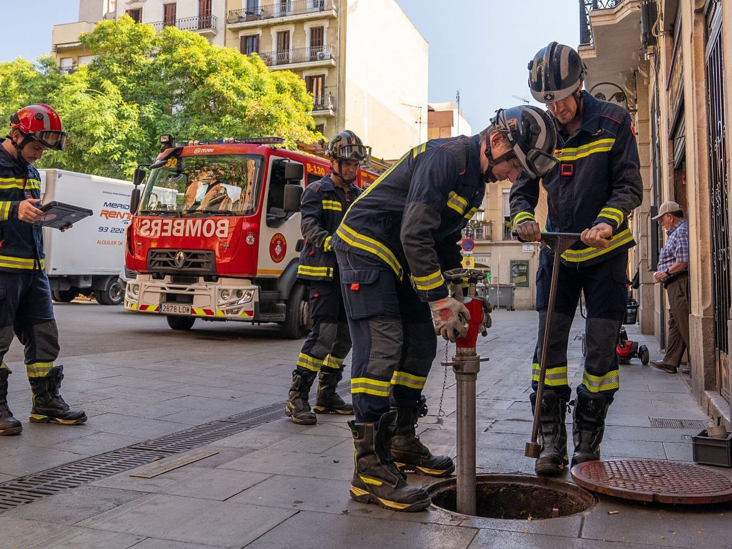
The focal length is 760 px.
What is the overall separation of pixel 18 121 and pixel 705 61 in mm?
5319

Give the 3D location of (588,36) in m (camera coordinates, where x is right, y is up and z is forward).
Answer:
(4.72, 5.06, 15.96)

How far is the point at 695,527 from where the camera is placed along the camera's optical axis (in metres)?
2.96

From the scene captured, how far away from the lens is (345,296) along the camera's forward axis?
12.1 feet

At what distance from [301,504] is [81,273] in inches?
708

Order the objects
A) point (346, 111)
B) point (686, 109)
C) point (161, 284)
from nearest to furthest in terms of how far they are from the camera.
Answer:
point (686, 109) < point (161, 284) < point (346, 111)

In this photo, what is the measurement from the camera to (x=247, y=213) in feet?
36.9

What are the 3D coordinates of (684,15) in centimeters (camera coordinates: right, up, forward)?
(304, 247, 714)

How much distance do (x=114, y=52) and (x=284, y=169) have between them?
21933 millimetres

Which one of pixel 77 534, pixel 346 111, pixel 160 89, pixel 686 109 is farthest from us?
pixel 346 111

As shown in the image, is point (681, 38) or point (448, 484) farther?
point (681, 38)

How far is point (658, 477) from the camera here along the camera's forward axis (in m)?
3.50

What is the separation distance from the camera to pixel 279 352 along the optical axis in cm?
1021

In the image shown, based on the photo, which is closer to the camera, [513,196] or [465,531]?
[465,531]

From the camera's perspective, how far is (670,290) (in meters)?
7.94

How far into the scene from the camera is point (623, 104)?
61.7ft

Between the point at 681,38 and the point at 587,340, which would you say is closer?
the point at 587,340

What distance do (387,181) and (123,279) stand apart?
51.6 ft

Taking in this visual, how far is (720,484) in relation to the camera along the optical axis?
336 cm

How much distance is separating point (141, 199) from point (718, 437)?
9946mm

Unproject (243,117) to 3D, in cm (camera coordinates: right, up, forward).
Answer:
(-492, 632, 3063)

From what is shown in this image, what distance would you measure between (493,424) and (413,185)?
89.8 inches

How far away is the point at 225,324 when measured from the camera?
50.2ft
